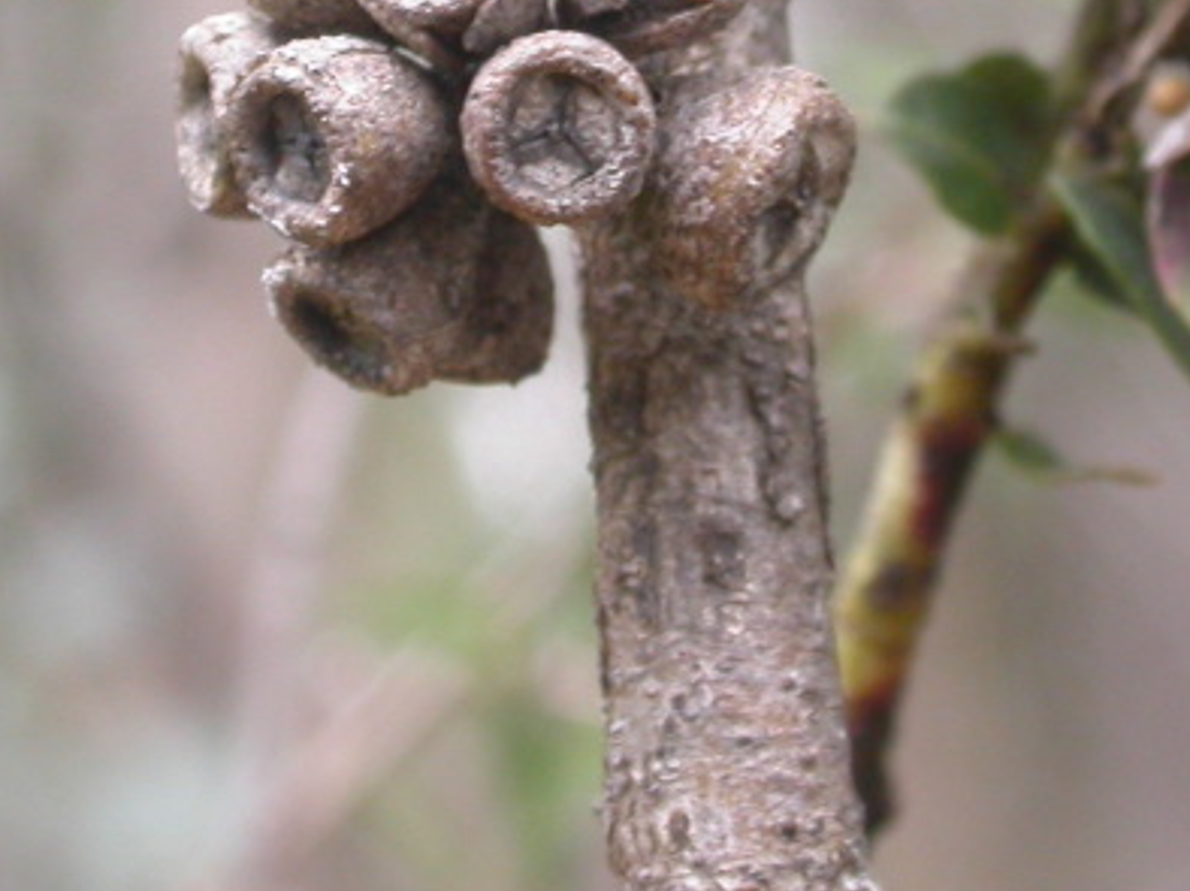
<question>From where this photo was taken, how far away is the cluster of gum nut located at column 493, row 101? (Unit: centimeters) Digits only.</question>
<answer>10.7</answer>
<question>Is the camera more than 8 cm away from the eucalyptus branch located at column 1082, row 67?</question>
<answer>Yes.</answer>
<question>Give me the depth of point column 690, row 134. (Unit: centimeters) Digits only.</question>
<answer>10.9</answer>
